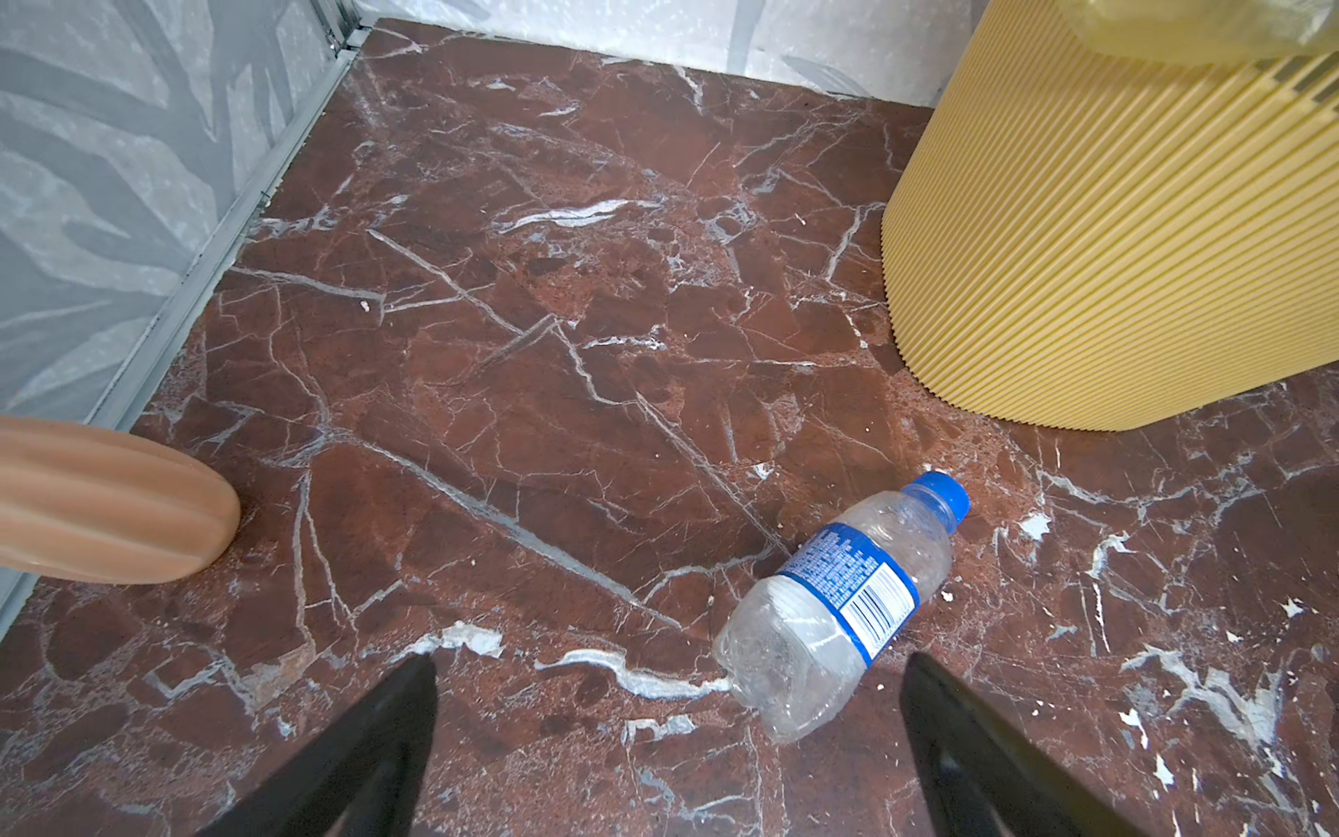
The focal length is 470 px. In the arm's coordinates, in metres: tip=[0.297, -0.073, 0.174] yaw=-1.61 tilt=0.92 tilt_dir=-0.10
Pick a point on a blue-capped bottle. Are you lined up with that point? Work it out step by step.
Blue-capped bottle: at (816, 620)
Where the gripper would land if lowered straight down: (633, 673)
Error right in the image ≈ 0.078 m
Error up in the image ≈ 0.019 m
Image right, in the arm's axes = (cos(yaw), sin(yaw)) = (cos(-1.61), sin(-1.61)) = (-0.039, -0.999)
Image up, in the arm's axes = (-sin(yaw), cos(yaw)) = (0.999, -0.039)
Move = error right × image right + error up × image up = 0.078 × (-0.039, -0.999) + 0.019 × (0.999, -0.039) = (0.016, -0.079) m
Target = tip + move = (0.297, -0.073) + (0.016, -0.079) = (0.313, -0.152) m
Distance to move = √(0.016² + (-0.079)²) = 0.081 m
Lined up (within 0.02 m)? 0.081 ≥ 0.02, so no
